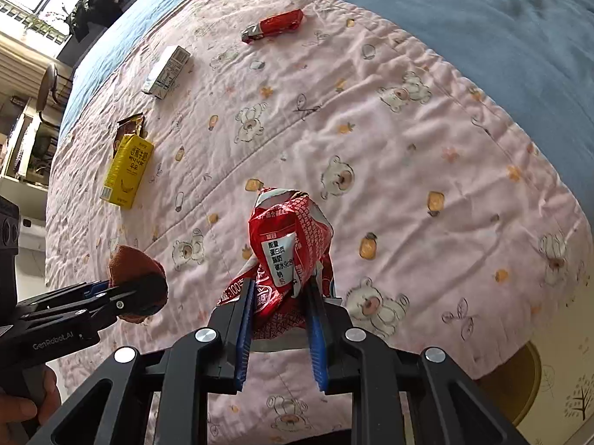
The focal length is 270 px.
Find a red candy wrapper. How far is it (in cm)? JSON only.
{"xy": [290, 234], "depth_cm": 9.9}
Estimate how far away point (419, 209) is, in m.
0.210
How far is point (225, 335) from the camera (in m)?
0.077
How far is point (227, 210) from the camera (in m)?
0.306
